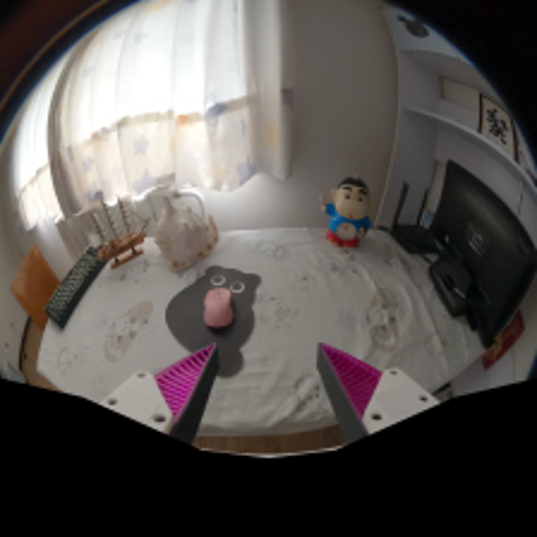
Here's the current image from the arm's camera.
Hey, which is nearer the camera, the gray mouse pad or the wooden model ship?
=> the gray mouse pad
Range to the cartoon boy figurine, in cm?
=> 55 cm
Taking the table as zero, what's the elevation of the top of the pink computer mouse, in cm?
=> 4 cm
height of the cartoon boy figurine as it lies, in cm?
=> 21 cm
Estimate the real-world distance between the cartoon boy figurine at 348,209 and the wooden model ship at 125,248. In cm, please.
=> 69 cm
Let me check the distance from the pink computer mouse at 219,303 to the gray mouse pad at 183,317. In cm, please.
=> 10 cm
